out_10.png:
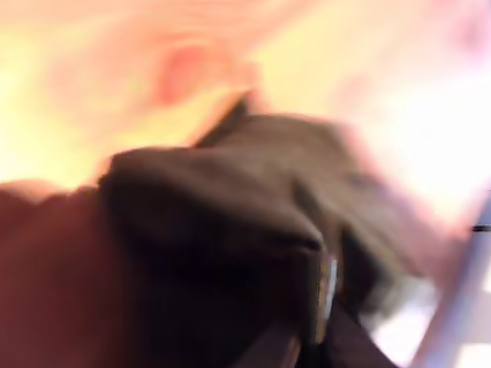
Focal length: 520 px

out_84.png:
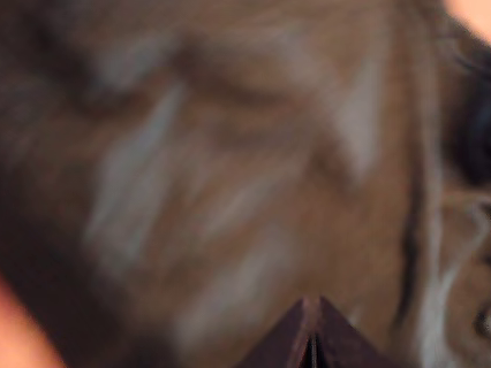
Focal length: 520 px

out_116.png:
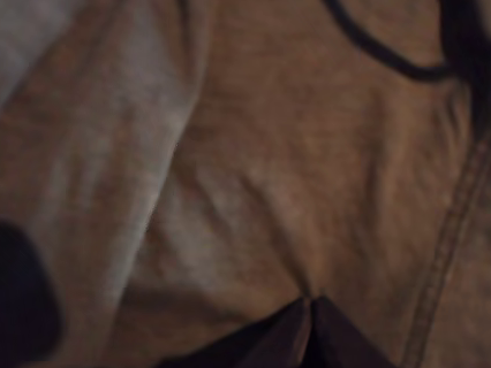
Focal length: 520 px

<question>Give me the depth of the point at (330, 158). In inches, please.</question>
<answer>Approximately 5.3 in.</answer>
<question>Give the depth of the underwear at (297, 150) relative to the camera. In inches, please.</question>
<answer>Approximately 5.2 in.</answer>
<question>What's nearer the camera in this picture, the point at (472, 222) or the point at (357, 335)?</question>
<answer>The point at (357, 335).</answer>
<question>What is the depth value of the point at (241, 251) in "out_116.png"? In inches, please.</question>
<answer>Approximately 4.9 in.</answer>
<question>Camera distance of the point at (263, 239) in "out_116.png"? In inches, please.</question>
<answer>Approximately 5.0 in.</answer>
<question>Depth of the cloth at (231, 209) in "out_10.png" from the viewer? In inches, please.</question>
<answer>Approximately 6.1 in.</answer>
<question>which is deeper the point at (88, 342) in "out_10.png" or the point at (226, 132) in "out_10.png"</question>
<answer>The point at (226, 132) in "out_10.png".</answer>
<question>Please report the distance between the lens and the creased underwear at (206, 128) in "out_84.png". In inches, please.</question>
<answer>Approximately 10.0 in.</answer>
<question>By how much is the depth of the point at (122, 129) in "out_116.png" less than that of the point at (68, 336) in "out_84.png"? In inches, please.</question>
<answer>3.6 in.</answer>
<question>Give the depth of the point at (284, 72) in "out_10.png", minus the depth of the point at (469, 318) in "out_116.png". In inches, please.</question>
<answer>5.6 in.</answer>
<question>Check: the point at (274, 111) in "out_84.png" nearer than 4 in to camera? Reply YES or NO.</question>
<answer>NO.</answer>
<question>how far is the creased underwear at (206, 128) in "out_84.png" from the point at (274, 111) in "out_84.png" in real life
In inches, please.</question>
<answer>Approximately 1.4 in.</answer>
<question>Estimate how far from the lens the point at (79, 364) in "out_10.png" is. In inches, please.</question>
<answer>Approximately 7.3 in.</answer>
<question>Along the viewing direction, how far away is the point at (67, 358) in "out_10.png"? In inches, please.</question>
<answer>Approximately 7.2 in.</answer>
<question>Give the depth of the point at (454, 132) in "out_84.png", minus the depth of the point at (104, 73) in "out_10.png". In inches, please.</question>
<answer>3.1 in.</answer>
